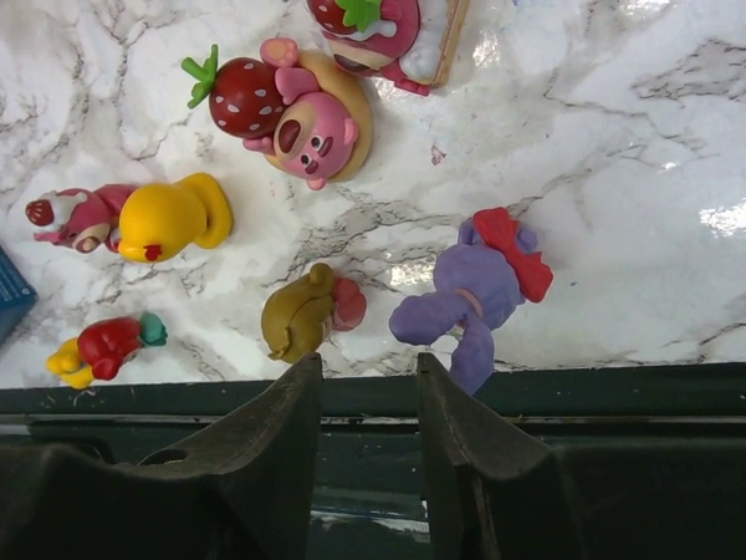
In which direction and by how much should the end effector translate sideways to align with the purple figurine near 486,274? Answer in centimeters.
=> right 4.2
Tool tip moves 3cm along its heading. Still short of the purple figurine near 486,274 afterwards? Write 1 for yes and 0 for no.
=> 1
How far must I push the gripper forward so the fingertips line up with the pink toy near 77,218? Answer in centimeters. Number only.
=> 11.6
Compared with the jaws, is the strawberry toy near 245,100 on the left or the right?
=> left
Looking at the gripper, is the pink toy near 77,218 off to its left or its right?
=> left
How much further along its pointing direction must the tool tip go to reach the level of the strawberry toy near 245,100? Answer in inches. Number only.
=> 3.8
